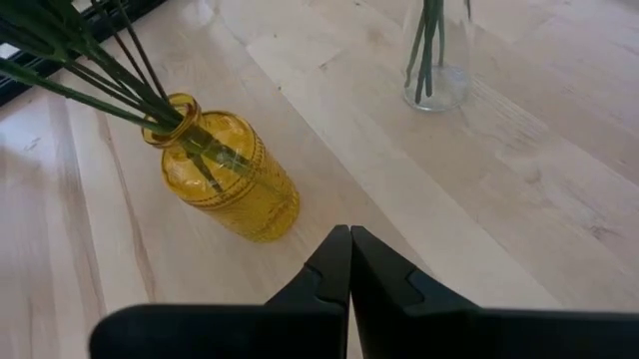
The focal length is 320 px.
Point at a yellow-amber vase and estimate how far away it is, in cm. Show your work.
Location: (245, 193)
Edges: (195, 205), (254, 131)
Span in pixels = √((254 - 195)² + (205 - 131)²) = 95 px
Physical span ≈ 5.7 cm
Depth = focal length × physical span / span in pixels = 320 × 5.7 / 95 = 19.2 cm
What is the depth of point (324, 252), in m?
0.080
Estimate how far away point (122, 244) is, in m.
0.299
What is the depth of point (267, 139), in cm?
31.3
